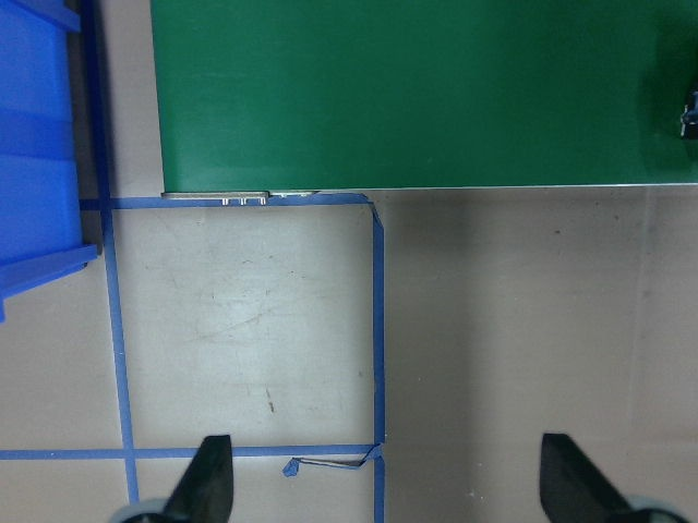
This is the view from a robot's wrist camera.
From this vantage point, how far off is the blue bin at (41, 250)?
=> around 386 millimeters
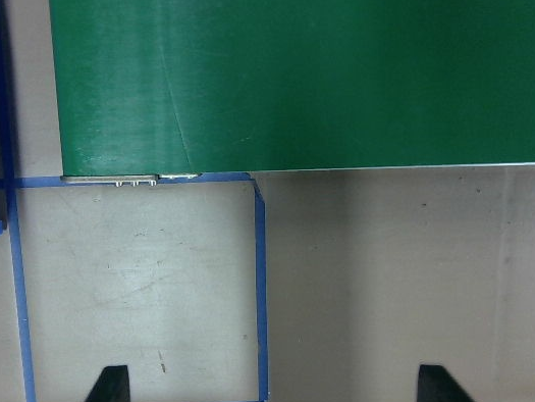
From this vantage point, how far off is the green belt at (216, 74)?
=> around 374 millimeters
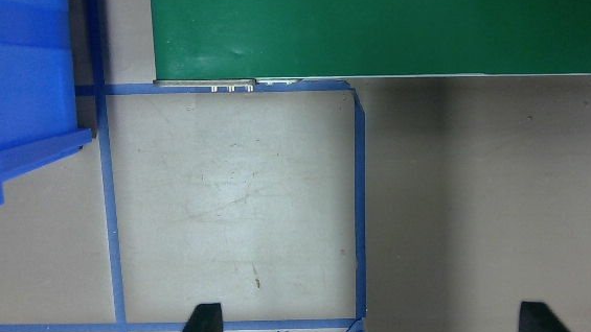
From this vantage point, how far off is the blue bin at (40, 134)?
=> around 390 millimeters
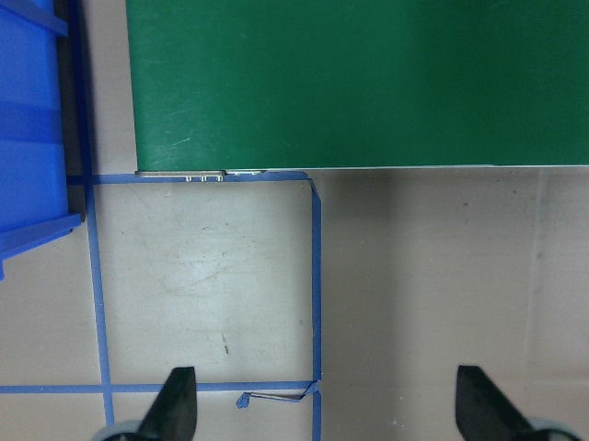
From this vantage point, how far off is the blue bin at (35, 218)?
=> around 391 millimeters
